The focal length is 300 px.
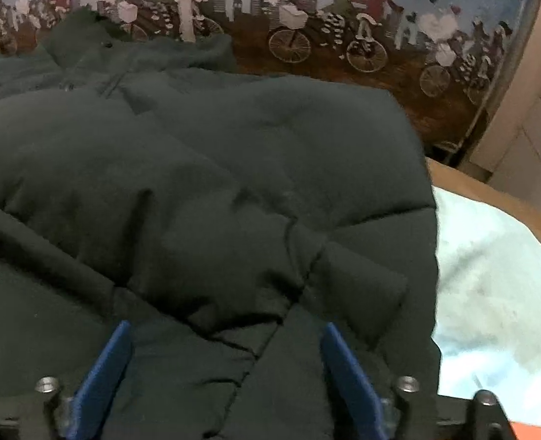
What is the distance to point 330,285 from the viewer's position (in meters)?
0.117

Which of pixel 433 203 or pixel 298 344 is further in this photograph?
pixel 433 203

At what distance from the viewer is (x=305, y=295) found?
4.73 inches

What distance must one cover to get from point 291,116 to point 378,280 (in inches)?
3.63

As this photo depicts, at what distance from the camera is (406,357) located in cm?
10.9

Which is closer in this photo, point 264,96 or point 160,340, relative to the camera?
point 160,340

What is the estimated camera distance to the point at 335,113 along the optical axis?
0.150 m

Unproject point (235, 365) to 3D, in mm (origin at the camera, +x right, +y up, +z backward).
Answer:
(-12, -56, -107)

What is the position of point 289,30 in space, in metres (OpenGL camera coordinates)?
(0.053, 0.400, -0.554)

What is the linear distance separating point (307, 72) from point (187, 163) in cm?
60.7

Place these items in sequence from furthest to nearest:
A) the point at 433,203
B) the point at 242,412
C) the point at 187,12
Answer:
the point at 187,12, the point at 433,203, the point at 242,412

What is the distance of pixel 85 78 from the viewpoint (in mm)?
212

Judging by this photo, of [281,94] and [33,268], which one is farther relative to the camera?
[281,94]

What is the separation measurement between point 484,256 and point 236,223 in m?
0.167

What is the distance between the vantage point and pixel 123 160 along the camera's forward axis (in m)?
0.122

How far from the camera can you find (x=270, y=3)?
507 mm

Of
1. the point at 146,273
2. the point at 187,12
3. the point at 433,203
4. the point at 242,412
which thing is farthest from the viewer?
the point at 187,12

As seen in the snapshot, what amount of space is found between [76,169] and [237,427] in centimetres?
12.6

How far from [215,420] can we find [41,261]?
3.80 inches

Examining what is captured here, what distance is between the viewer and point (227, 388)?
100mm

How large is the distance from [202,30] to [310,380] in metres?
0.684

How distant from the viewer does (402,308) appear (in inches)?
4.58

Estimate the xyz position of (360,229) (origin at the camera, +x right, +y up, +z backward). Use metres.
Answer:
(0.041, -0.004, -0.134)
